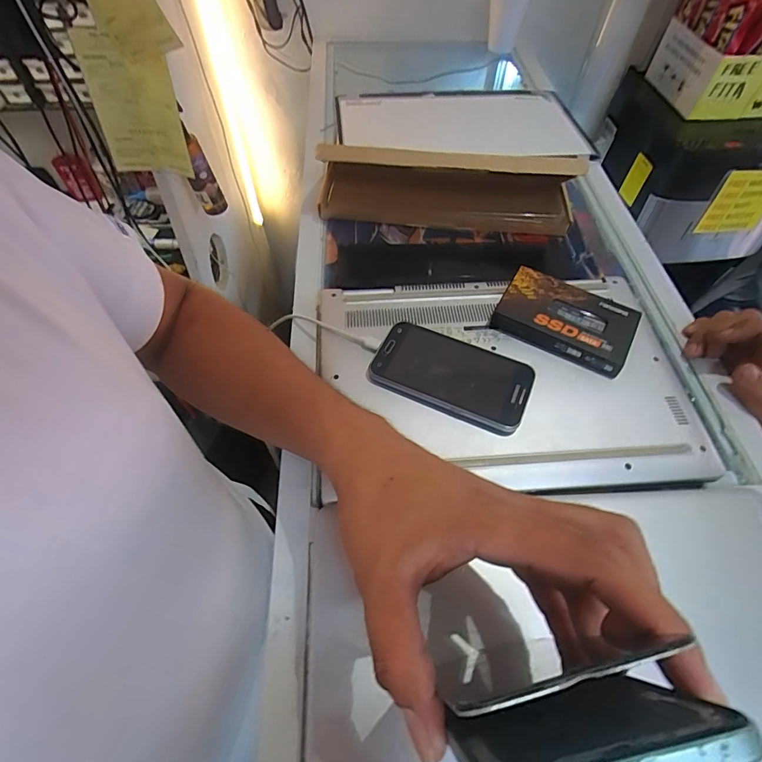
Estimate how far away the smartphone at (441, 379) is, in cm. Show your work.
Opposite edges: (378, 349), (527, 403)
True span across the view ≈ 13.4 cm
Apparent span = √((527 - 378)² + (403 - 349)²) = 158 px
Focal length ≈ 420 px
Distance = focal length · true span / apparent span = 420 · 13.4 / 158 = 35.6 cm
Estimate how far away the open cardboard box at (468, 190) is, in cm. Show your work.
Opposite edges: (315, 156), (586, 172)
True span across the view ≈ 31.4 cm
Apparent span = √((586 - 315)² + (172 - 156)²) = 271 px
Distance = focal length · true span / apparent span = 420 · 31.4 / 271 = 48.7 cm
